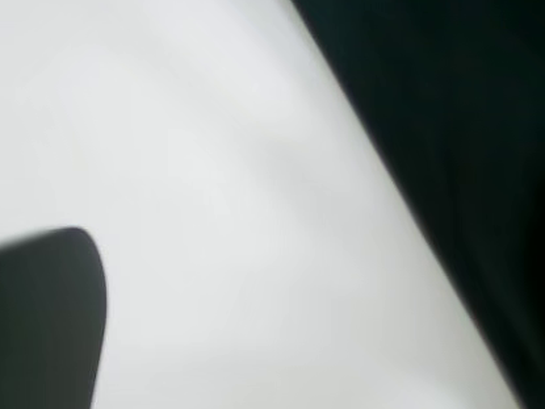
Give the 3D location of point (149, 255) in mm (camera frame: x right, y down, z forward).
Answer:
(-38, 17, 236)

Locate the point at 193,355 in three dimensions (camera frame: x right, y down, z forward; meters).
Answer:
(-0.025, 0.049, 0.232)

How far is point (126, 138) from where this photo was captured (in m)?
0.234

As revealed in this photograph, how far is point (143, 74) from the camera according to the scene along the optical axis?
0.228m

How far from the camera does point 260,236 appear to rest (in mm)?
214

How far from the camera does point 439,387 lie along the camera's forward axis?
19.1cm

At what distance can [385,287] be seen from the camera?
19.6cm

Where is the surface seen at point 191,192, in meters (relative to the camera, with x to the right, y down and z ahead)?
(-0.024, -0.003, 0.225)

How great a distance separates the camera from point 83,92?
24.0 cm

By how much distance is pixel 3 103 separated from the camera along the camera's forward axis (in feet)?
0.846

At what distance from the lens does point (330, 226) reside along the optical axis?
20.2cm

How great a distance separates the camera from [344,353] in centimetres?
20.5

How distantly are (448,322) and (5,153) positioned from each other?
16.2 cm
